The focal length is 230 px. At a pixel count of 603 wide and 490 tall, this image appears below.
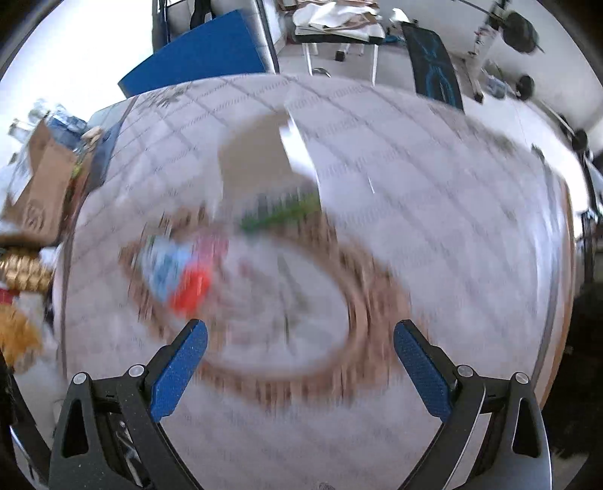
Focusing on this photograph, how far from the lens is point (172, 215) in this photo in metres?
0.245

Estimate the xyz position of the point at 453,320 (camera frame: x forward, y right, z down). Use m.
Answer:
(0.193, 0.155, 0.067)

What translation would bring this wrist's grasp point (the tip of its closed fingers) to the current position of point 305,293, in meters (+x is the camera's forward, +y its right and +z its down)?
(0.087, 0.003, -0.001)

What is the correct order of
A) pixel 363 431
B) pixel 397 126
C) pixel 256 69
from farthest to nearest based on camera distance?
pixel 256 69 > pixel 397 126 > pixel 363 431

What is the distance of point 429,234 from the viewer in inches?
8.08

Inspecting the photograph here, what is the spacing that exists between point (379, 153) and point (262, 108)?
0.516 ft

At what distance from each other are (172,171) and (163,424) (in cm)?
34.2

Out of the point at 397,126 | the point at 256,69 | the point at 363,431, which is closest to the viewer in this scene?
the point at 363,431

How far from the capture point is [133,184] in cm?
26.7

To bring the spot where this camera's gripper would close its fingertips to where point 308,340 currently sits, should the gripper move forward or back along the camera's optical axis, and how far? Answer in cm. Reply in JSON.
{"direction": "forward", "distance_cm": 7.9}

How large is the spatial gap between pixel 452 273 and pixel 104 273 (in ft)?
1.478

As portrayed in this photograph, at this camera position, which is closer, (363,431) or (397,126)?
(363,431)

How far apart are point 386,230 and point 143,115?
1.482 feet

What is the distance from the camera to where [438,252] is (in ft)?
0.664

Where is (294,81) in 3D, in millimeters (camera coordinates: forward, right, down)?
(256, -10, -243)

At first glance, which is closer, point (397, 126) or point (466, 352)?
point (466, 352)

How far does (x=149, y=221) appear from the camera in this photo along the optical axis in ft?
0.821

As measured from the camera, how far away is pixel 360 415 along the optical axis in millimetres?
186

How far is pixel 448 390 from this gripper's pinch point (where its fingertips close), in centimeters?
8.9

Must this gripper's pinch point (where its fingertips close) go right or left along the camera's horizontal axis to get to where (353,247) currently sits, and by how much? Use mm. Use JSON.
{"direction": "right", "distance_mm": 49}

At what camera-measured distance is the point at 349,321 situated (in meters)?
0.211

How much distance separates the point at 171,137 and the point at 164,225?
5.54 inches

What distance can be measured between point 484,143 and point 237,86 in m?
0.360

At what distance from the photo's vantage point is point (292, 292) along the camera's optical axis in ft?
0.717

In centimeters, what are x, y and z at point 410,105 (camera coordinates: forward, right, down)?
(22.9, 14.1, -19.4)

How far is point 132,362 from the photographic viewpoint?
0.226m
